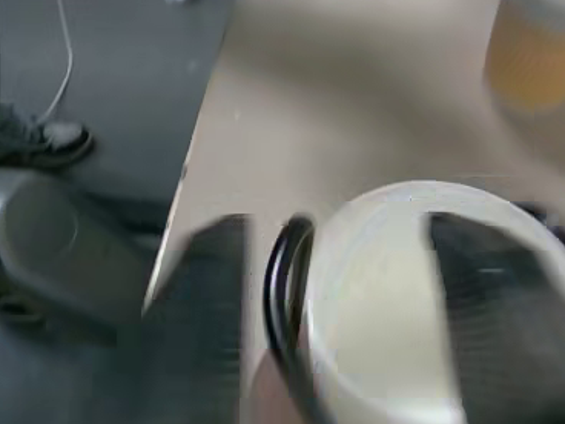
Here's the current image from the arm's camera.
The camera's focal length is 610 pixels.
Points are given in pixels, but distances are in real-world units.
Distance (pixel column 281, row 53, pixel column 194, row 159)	9.2 centimeters
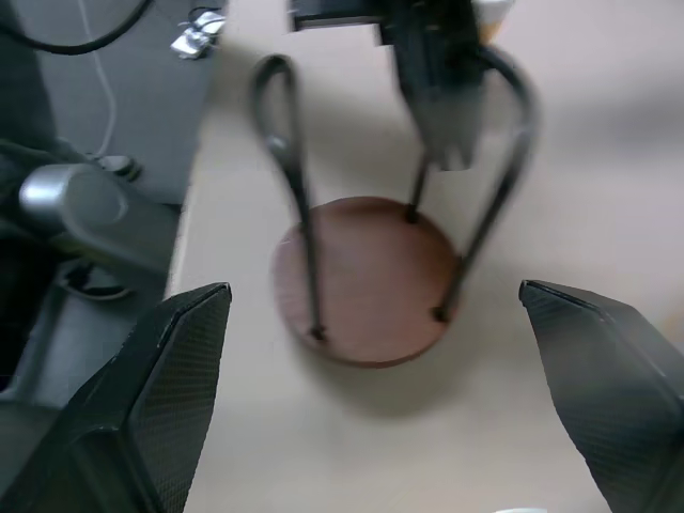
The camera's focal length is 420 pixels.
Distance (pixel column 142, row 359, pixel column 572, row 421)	7.8 centimeters
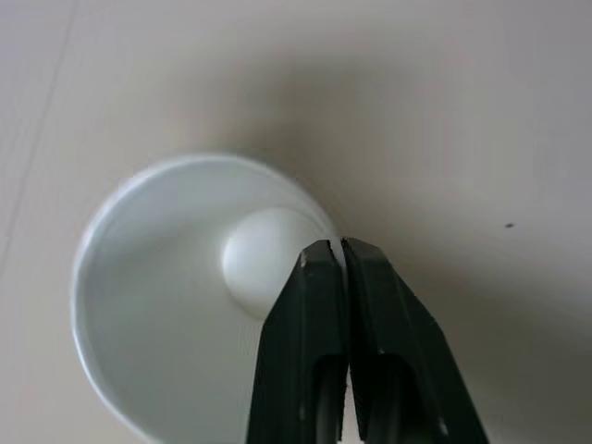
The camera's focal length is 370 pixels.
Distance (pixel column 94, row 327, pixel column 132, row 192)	3.9 centimeters
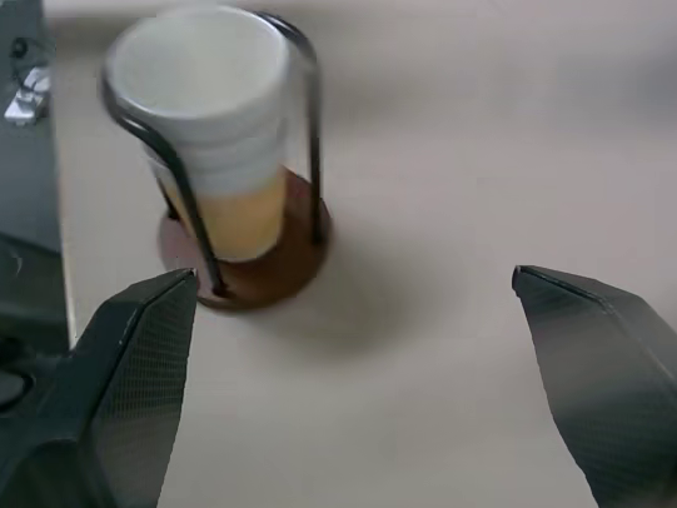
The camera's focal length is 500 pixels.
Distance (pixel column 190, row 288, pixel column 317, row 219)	19.1 centimeters
